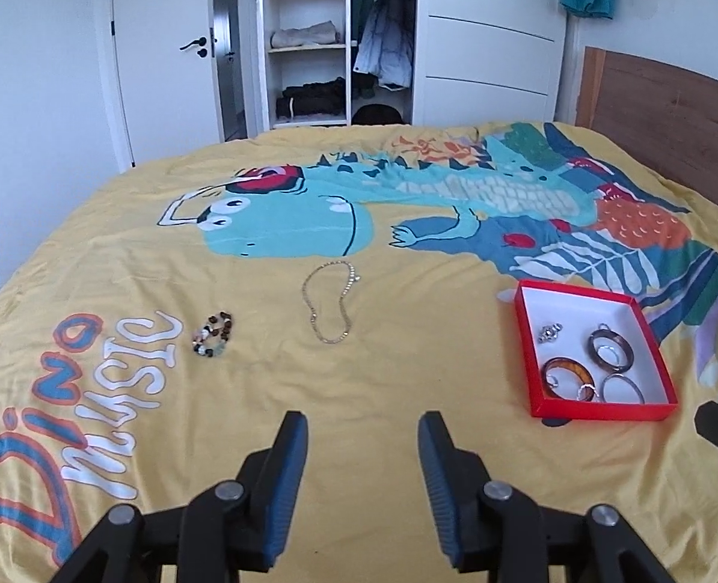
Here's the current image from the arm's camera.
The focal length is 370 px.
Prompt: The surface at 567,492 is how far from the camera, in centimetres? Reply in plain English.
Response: Measured from the camera, the surface at 567,492 is 27.6cm away.

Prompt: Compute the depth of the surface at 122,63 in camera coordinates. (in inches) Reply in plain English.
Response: The surface at 122,63 has a depth from the camera of 62.7in.

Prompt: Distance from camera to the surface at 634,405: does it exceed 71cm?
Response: No

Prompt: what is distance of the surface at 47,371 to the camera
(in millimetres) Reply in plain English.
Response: The camera is separated from the surface at 47,371 by 383mm.

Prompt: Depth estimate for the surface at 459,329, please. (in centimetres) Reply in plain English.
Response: The distance from the camera to the surface at 459,329 is 46.1cm.

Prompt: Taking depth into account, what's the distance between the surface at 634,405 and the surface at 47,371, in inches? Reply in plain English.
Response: In the real scene, the surface at 634,405 and the surface at 47,371 are separated by 30.2in, point to point.

